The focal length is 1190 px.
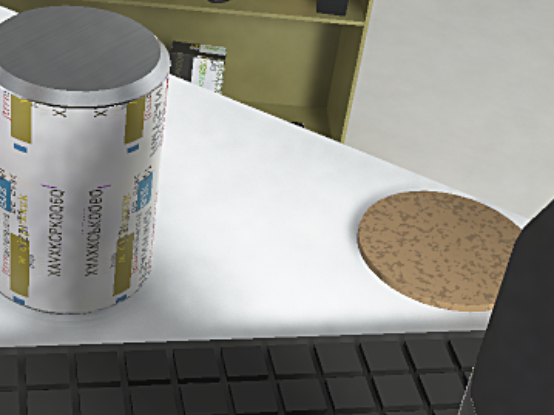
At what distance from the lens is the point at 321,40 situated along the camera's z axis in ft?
6.656

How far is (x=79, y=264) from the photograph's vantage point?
474mm

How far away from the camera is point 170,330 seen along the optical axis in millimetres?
496

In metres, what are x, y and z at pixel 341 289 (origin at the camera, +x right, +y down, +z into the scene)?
(0.029, 0.037, 0.533)

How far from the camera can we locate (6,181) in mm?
456

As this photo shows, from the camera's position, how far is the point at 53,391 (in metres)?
0.435

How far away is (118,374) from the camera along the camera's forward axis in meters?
0.446

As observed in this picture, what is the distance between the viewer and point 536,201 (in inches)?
77.84

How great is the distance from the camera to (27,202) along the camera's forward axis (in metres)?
0.457

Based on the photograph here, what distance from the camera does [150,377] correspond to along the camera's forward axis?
447 mm

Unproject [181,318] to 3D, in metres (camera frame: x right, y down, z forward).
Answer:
(-0.041, 0.047, 0.503)
